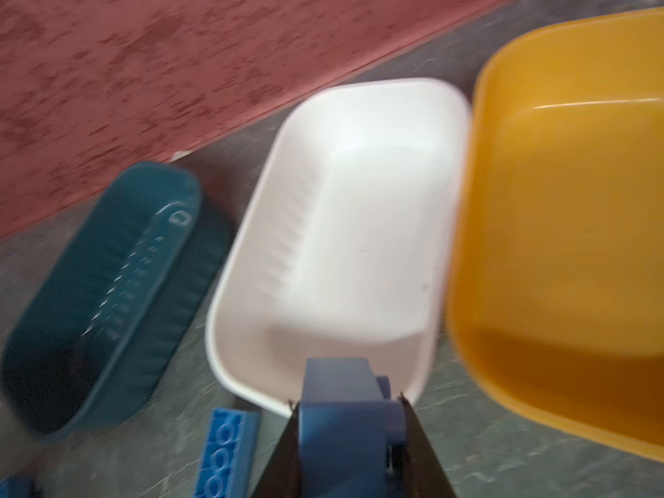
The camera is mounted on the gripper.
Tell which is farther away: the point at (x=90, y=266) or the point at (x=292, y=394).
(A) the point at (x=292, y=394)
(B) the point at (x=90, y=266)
B
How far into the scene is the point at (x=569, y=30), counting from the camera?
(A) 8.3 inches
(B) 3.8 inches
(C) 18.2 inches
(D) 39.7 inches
A
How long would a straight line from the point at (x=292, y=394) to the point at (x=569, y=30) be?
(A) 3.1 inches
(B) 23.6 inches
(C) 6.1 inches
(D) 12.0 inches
D
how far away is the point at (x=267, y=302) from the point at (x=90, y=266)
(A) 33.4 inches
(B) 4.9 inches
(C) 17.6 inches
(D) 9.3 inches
D
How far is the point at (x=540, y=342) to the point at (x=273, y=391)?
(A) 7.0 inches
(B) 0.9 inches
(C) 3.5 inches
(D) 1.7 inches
A
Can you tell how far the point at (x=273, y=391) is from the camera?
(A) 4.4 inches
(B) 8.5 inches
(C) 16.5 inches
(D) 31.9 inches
B
